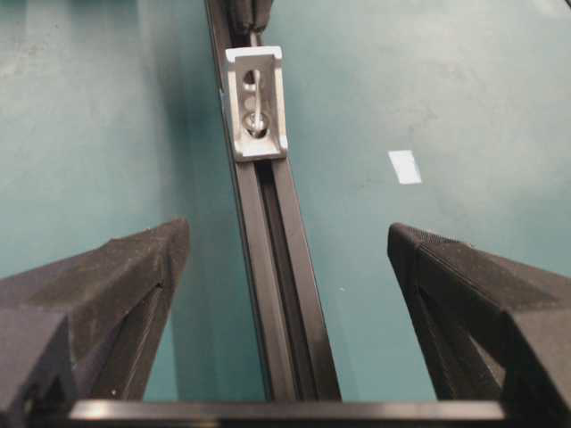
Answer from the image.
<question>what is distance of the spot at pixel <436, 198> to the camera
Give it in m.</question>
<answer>0.24 m</answer>
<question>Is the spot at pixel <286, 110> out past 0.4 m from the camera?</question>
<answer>nope</answer>
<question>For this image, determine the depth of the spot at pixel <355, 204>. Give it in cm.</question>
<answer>24 cm</answer>
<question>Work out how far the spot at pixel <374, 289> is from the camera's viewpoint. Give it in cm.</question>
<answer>22 cm</answer>
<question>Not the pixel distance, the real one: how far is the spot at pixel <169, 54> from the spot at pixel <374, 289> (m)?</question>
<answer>0.15 m</answer>
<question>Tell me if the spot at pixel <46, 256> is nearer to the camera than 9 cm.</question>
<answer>nope</answer>
